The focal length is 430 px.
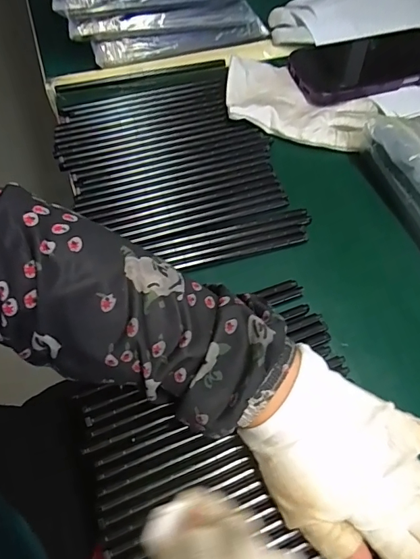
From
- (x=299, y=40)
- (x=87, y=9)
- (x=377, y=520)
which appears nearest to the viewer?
(x=377, y=520)

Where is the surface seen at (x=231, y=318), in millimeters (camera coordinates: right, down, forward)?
(11, 21, 218)

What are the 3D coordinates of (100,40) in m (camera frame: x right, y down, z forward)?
(-0.110, -0.238, 0.448)

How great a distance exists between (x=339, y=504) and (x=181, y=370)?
10.9 cm

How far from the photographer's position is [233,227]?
35.0 centimetres

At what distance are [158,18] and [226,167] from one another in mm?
186

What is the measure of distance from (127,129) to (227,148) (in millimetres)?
97

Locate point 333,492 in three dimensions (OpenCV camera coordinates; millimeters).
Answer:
(65, 112, 214)

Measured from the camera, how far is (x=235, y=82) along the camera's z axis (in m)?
0.434

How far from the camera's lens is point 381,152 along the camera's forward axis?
36.2cm

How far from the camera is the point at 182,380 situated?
0.214 m

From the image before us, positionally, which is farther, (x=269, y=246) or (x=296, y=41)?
(x=296, y=41)

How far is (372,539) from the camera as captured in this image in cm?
21.6

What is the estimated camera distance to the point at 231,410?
0.210 m

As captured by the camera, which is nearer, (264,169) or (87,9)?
(264,169)

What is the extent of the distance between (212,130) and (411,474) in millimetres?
327

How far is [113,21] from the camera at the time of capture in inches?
17.36

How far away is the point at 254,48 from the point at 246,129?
142mm

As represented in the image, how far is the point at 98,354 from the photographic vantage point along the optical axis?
0.208 m

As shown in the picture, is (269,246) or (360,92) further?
(360,92)

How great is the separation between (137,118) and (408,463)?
36.8 cm

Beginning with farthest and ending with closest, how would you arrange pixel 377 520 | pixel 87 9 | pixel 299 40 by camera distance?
pixel 299 40 → pixel 87 9 → pixel 377 520

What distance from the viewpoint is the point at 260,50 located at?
1.621 feet
